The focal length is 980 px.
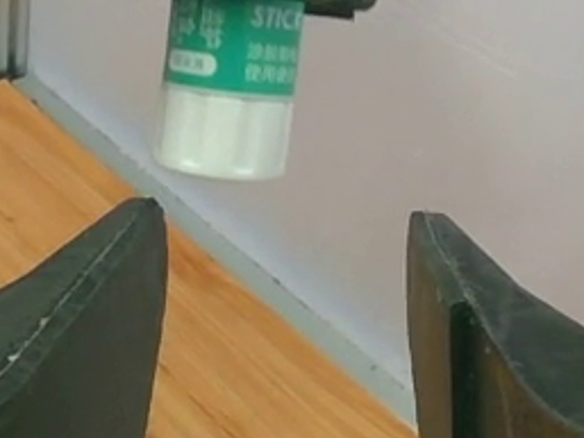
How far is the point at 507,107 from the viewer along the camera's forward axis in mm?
535

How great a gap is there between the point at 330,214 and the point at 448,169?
11.4 centimetres

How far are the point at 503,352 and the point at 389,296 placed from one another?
571mm

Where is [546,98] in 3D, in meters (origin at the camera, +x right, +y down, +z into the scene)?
(0.137, -0.065, 0.515)

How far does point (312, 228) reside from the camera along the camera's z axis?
2.252 ft

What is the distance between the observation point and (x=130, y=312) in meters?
0.13

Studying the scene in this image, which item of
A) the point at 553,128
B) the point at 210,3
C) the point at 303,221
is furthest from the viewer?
the point at 303,221

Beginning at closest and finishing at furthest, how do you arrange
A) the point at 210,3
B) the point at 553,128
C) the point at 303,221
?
the point at 210,3, the point at 553,128, the point at 303,221

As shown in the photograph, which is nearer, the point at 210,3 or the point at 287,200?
the point at 210,3

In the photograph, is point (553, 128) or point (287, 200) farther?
point (287, 200)

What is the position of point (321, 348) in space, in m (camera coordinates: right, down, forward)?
(0.021, 0.086, 0.674)

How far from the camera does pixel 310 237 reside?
692 millimetres

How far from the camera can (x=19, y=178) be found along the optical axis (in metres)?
0.74

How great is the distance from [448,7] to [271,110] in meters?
0.42

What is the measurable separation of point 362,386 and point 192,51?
0.54 m

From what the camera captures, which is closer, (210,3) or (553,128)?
(210,3)

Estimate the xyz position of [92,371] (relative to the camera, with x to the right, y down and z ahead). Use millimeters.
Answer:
(-22, 17, 112)

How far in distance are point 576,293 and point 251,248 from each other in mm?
270

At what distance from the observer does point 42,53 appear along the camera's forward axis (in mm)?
855

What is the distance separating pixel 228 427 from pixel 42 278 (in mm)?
505

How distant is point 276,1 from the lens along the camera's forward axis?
0.436ft

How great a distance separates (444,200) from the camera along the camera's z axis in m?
0.59

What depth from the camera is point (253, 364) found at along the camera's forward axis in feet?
2.13
